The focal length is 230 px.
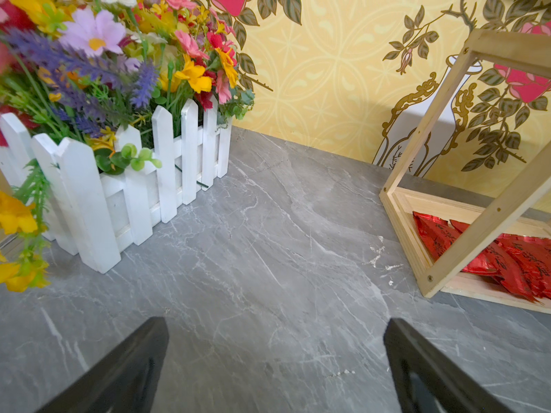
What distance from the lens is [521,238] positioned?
13.14 inches

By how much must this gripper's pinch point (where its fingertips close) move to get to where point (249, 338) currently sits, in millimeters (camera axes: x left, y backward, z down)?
(21, -99, 56)

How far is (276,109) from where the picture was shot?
0.480m

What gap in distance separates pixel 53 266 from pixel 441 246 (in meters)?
0.390

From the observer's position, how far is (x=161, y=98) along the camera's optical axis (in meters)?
0.202

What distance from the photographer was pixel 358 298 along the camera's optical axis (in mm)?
247

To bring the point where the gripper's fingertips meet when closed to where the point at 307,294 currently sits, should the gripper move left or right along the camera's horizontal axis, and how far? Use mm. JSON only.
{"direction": "right", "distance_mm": 34}

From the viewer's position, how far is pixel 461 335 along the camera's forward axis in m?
0.243

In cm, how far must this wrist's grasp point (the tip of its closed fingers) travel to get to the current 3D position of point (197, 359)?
11.6

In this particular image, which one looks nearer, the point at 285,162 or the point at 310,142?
the point at 285,162

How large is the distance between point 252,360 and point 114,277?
0.455 feet

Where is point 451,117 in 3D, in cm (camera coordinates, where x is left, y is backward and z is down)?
(-35.0, -46.2, -16.6)

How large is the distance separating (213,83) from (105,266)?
183 millimetres

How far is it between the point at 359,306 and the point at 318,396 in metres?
0.091

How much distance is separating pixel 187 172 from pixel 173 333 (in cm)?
15.0

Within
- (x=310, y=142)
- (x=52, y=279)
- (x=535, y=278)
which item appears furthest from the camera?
(x=310, y=142)

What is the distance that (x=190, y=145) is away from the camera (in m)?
0.242

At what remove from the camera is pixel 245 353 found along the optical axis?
0.187m

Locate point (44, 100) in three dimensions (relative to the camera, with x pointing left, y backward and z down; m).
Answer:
(0.140, -0.135, -0.060)

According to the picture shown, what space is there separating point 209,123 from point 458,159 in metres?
0.537

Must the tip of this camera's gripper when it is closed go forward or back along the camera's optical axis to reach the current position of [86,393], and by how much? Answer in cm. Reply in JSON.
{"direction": "back", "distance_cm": 3.4}

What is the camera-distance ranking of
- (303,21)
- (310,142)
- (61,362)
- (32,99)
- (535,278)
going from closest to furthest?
(32,99), (61,362), (535,278), (303,21), (310,142)

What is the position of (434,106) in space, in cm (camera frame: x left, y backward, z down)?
(-20.8, -30.4, -12.4)

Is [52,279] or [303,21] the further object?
[303,21]

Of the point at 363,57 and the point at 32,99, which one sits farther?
the point at 363,57

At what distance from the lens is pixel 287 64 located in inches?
16.95

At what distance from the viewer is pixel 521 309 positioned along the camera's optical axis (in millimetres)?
287
